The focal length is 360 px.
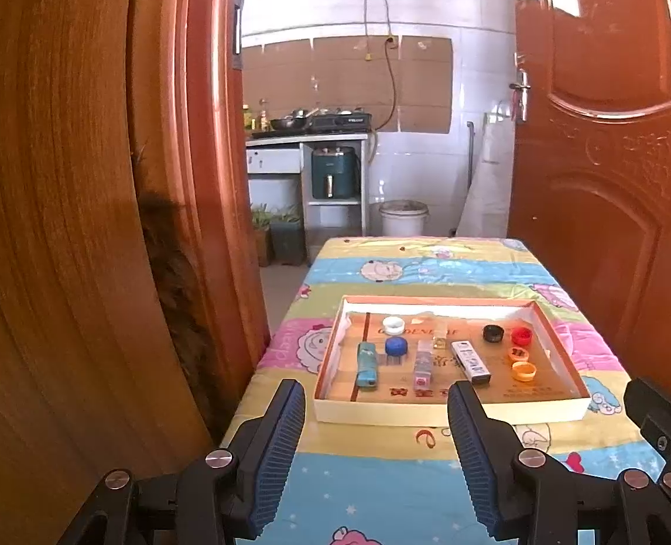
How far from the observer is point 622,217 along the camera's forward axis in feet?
2.127

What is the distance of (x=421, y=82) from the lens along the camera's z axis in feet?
6.658

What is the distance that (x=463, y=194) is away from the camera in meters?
2.252

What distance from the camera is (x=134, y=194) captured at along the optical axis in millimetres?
245

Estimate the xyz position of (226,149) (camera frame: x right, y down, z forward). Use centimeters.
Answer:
(-12.1, -13.4, 36.7)

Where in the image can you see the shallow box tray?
[443,412]

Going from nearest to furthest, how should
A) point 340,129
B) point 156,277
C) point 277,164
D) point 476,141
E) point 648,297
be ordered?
point 156,277, point 648,297, point 340,129, point 277,164, point 476,141

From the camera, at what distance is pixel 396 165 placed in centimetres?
224.9

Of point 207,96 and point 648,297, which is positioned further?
point 648,297

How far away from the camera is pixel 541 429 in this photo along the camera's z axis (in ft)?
1.011

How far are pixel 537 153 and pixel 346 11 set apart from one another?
1722 mm

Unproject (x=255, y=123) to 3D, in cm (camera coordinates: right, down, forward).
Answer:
(-55.2, -99.5, 223.5)

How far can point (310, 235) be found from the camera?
6.804 feet

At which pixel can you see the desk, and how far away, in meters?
(385, 485), 0.279 meters

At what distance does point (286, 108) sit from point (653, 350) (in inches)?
91.51

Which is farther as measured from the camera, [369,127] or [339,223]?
[339,223]

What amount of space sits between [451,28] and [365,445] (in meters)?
2.422

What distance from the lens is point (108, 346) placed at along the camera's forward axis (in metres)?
0.213

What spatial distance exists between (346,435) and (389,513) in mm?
100
